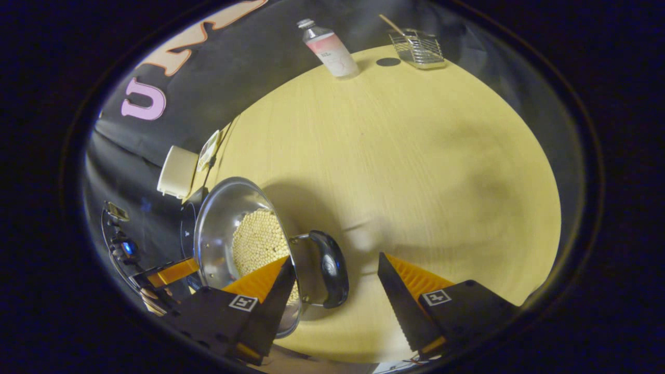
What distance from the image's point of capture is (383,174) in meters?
0.200

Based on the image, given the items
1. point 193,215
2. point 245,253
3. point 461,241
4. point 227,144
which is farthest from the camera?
point 227,144

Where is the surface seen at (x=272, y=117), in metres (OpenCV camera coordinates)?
(-0.153, -0.211, 0.365)

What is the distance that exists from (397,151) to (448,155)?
0.068 metres

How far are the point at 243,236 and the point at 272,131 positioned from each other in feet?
0.861

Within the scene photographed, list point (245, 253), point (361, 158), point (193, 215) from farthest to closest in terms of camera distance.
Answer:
point (193, 215)
point (245, 253)
point (361, 158)

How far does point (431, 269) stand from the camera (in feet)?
0.464

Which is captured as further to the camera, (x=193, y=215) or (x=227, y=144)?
(x=227, y=144)

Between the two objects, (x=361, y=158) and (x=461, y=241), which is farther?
(x=361, y=158)

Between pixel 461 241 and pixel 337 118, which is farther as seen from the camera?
pixel 337 118

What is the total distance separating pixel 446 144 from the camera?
16.9 centimetres

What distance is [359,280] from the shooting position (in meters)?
0.175

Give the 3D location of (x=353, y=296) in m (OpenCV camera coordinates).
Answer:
(0.026, 0.149, 0.170)

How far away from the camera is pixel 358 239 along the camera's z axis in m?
0.192

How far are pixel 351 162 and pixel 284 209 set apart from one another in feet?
0.434

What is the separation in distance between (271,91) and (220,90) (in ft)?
0.615

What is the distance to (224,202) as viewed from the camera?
0.856 ft

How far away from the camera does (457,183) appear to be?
0.502 feet

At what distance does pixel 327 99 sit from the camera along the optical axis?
0.949 feet

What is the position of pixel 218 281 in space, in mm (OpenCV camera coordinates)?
(-235, 209, 233)

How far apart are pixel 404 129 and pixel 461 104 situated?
0.380 ft

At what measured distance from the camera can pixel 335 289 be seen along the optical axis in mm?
122

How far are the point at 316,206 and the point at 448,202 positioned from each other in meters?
0.170
